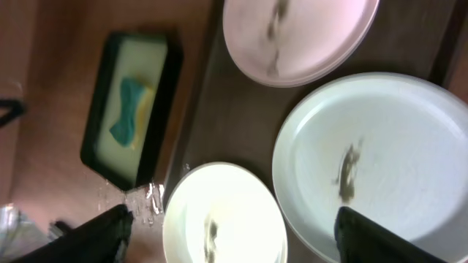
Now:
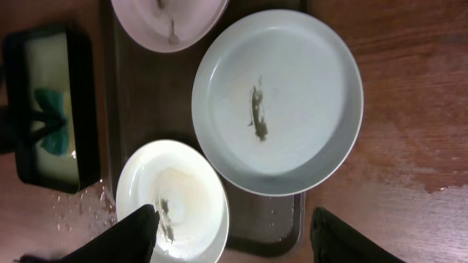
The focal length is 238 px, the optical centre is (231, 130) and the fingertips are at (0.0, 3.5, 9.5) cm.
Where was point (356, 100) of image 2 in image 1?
out of view
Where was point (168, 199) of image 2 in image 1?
[219, 226]
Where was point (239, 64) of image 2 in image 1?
[341, 119]
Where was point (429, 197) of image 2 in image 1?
out of view
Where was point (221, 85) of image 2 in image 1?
[313, 134]
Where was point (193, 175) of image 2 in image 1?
[254, 211]
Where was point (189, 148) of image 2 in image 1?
[259, 183]
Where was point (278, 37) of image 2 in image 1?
[397, 105]
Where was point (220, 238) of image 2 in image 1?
out of view
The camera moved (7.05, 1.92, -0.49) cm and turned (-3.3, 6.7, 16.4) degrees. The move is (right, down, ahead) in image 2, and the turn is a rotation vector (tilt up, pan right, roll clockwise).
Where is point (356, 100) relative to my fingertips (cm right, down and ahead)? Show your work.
Same point in image 1: out of view, so can't triangulate
Depth by eye: about 22.6 cm
Right of the camera = (x - centre x) * depth / focal length = (356 - 231) * 22.6 / 238 = 11.9 cm
Down from the camera = (y - centre y) * depth / focal length = (100 - 130) * 22.6 / 238 = -2.8 cm
From the fingertips = (right, down, depth) - fingertips = (11.9, -2.8, 22.6) - (0.0, 3.5, 9.5) = (11.9, -6.3, 13.1) cm
Between the fingers? no
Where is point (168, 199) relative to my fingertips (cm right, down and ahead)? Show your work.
Same point in image 1: (219, 226)
Lens distortion: small
Corrected for the turn = (219, 226) rotated by (3.3, -6.7, -16.4) degrees = (217, 214)
Disparity in x = 217 - 168 = 49 px
Pixels from centre = 217 - 231 = -14 px
Depth = (focal length * move right - pixels from centre * move ahead) / disparity = (238 * 7.05 - (-14) * (-0.49)) / 49 = (1677.9 - 6.86) / 49 = 1671.04 / 49 = 34.1 cm
Right of the camera = (x - centre x) * depth / focal length = (168 - 231) * 34.1 / 238 = -9.0 cm
Down from the camera = (y - centre y) * depth / focal length = (199 - 130) * 34.1 / 238 = 9.9 cm
From the fingertips = (right, down, depth) - fingertips = (-9.0, 9.9, 34.1) - (0.0, 3.5, 9.5) = (-9.0, 6.4, 24.6) cm
Between the fingers? no
